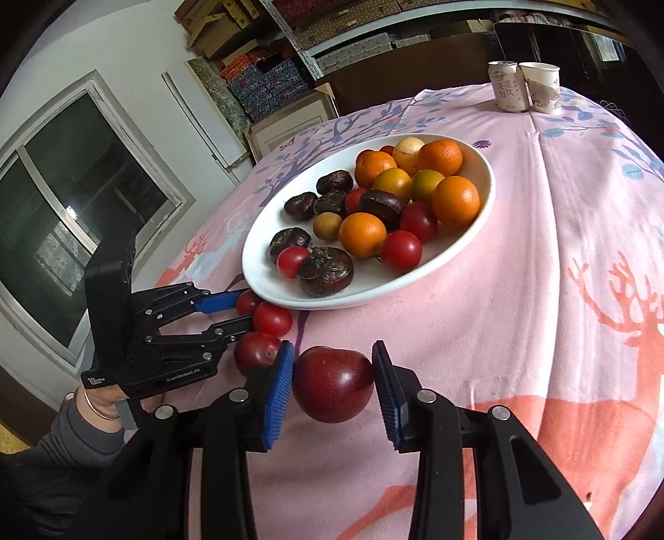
Where along the depth axis is pixel column 481, row 401, counting from the camera?
a: 19.1 inches
b: 8.9 inches
c: 2.0 inches
d: 4.2 inches
-> d: 4.2 inches
How far back from the lens is pixel column 466, row 343?
a: 1.9 inches
b: 5.2 inches
c: 3.2 inches
-> b: 5.2 inches
What's the depth of pixel column 278, row 133 in this frame?
a: 50.5 inches
b: 93.6 inches
-> a: 50.5 inches
For this image, determine the depth of pixel column 189, row 186.
a: 47.8 inches
b: 23.8 inches
-> a: 47.8 inches
Is pixel column 151, row 261 nearer the camera than pixel column 282, row 134, or is it the reverse?
a: pixel column 151, row 261
b: pixel column 282, row 134
-> a: pixel column 151, row 261
i need the depth for pixel column 202, row 117
a: 45.6 inches
b: 21.9 inches
-> a: 45.6 inches
Give me the direct distance from pixel column 278, row 133 to pixel column 151, row 261.
a: 25.7 inches
b: 39.2 inches
-> b: 39.2 inches
